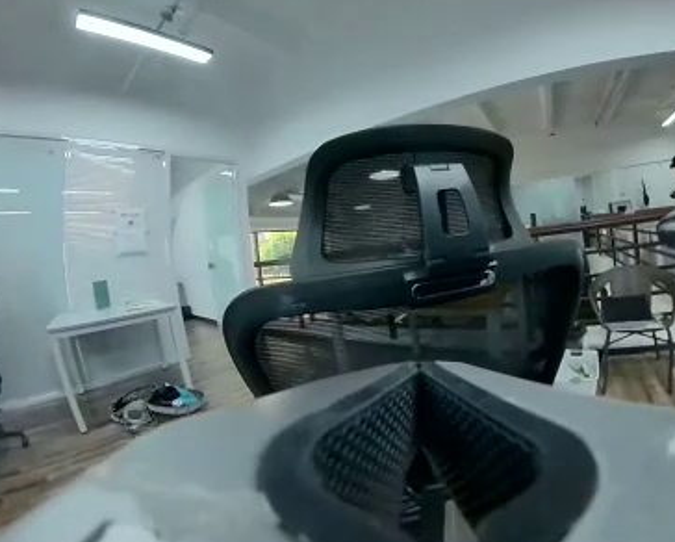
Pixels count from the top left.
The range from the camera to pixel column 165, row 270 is 3.16 m.
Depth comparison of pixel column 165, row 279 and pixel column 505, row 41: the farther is pixel column 165, row 279.
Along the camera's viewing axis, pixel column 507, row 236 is 0.35 m out.
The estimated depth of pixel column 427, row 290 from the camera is 0.28 m.
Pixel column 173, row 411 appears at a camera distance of 1.92 m.
